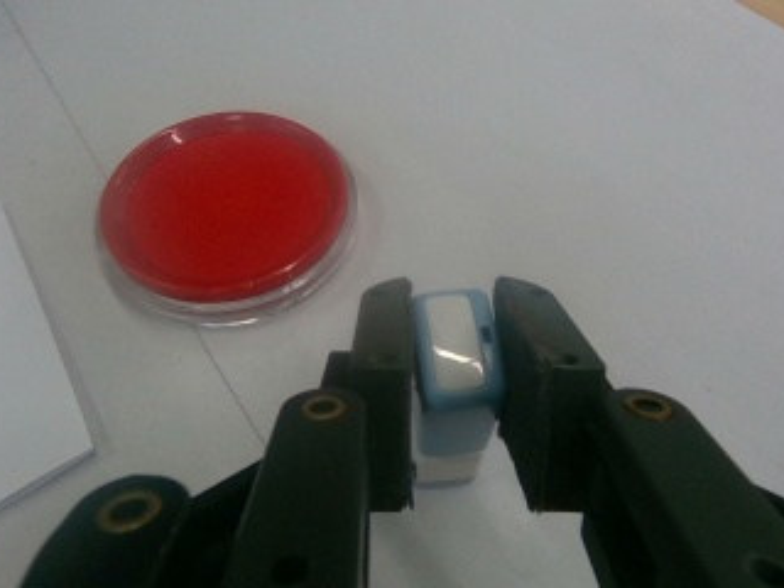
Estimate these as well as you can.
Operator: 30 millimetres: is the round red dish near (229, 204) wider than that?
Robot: Yes.
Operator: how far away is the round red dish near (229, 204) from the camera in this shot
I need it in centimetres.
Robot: 16.7 centimetres or so.
